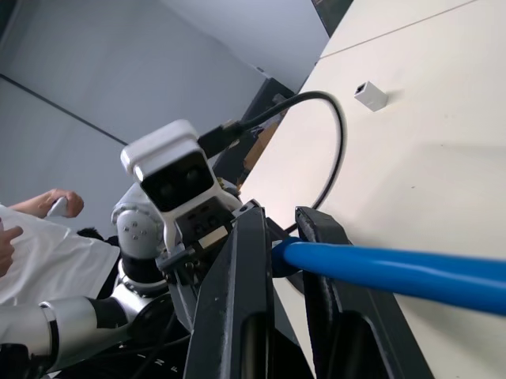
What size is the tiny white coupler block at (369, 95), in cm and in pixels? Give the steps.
True size ≈ 4.0 cm
Edge pixels: (358, 86), (383, 106)
Size in the image = √((383 - 358)² + (106 - 86)²) = 32 px
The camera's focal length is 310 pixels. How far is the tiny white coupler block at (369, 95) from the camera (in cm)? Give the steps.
Distance from the camera = focal length · true size / size in the image = 310 · 4.0 / 32 = 38.8 cm
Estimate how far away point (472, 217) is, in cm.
20.9
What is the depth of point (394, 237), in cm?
25.6
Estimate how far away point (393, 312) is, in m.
0.061
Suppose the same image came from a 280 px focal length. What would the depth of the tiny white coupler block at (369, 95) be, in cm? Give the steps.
Distance from the camera = focal length · true size / size in the image = 280 · 4.0 / 32 = 35.0 cm
